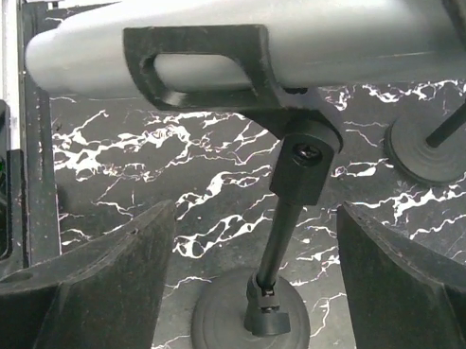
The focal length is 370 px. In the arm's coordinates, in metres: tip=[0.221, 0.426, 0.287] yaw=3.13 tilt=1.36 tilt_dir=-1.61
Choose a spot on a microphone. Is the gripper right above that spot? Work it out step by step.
Microphone: at (353, 13)
Going straight down, the gripper lands at: (228, 303)
Gap right in the picture ≈ 0.012 m
Gap up in the picture ≈ 0.011 m
Picture right, in the arm's axes = (cos(yaw), sin(yaw)) = (cos(3.13), sin(3.13)) = (-1.000, 0.012)
Picture up, in the arm's axes = (-sin(yaw), cos(yaw)) = (-0.012, -1.000)
Move = gap right × picture right + gap up × picture up = 0.012 × (-1.000, 0.012) + 0.011 × (-0.012, -1.000) = (-0.012, -0.011) m
Target = tip + move = (0.221, 0.426) + (-0.012, -0.011) = (0.209, 0.415) m
Length of the move = √((-0.012)² + (-0.011)²) = 0.016 m
Lined up (within 0.02 m)? 0.016 < 0.02, so yes
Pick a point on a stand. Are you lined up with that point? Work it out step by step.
Stand: at (426, 150)
Going straight down, the gripper lands at: (228, 303)
Gap right in the picture ≈ 0.244 m
Gap up in the picture ≈ 0.183 m
Picture right, in the arm's axes = (cos(yaw), sin(yaw)) = (cos(3.13), sin(3.13)) = (-1.000, 0.012)
Picture up, in the arm's axes = (-sin(yaw), cos(yaw)) = (-0.012, -1.000)
Move = gap right × picture right + gap up × picture up = 0.244 × (-1.000, 0.012) + 0.183 × (-0.012, -1.000) = (-0.246, -0.180) m
Target = tip + move = (0.221, 0.426) + (-0.246, -0.180) = (-0.025, 0.246) m
Length of the move = √((-0.246)² + (-0.180)²) = 0.305 m
Lined up (within 0.02 m)? 0.305 ≥ 0.02, so no
